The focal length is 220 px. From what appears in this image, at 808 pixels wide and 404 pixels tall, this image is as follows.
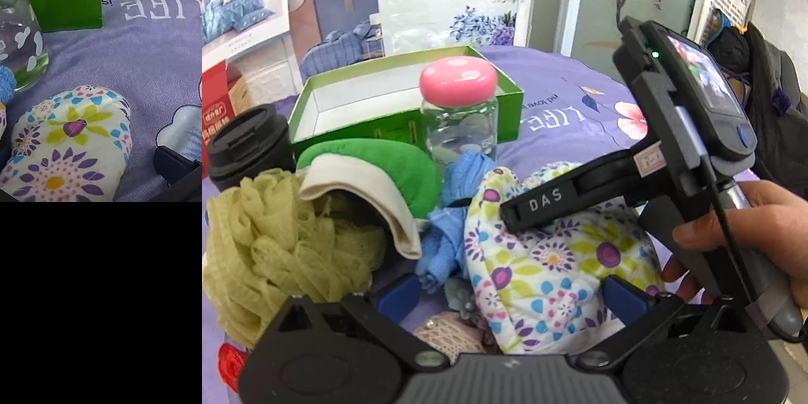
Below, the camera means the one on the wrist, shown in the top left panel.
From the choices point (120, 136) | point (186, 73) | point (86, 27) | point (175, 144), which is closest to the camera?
point (120, 136)

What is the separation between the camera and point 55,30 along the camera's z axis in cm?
21.1

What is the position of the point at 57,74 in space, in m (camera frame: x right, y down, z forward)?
(-0.038, -0.023, 0.188)

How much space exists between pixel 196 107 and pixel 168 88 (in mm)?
29

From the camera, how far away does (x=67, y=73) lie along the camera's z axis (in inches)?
7.39

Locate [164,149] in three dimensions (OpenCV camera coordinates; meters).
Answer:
(0.038, 0.028, 0.124)

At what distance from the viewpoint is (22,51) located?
6.04 inches

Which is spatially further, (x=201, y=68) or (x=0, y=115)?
(x=201, y=68)

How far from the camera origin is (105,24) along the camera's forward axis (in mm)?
212

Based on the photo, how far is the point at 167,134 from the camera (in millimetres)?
156

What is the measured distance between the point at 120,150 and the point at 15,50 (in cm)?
10.2

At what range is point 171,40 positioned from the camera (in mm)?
204

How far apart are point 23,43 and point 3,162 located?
0.281 feet

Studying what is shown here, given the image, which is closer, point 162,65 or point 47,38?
point 162,65

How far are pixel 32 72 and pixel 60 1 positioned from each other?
6.8 centimetres

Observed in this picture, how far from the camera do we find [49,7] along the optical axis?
0.605ft

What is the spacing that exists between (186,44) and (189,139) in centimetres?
9.9

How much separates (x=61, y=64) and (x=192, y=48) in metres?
0.127

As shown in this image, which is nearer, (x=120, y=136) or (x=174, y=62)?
(x=120, y=136)

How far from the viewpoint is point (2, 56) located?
142 mm

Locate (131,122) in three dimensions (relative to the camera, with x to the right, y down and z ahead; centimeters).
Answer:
(2.2, 1.6, 16.2)

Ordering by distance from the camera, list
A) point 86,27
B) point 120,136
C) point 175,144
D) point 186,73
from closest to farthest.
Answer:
point 120,136 < point 175,144 < point 186,73 < point 86,27

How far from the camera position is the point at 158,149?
13.4 centimetres
